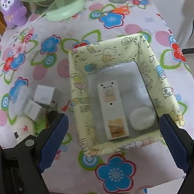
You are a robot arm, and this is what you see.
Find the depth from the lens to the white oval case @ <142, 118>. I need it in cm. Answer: 25 centimeters.
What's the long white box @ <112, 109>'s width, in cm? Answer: roughly 4 centimeters
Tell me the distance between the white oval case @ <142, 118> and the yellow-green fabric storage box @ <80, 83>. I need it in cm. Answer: roughly 14 centimeters
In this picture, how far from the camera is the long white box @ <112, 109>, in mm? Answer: It's about 261 millimeters away.
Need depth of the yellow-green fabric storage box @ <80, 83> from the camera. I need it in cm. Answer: Estimated at 25 centimeters.
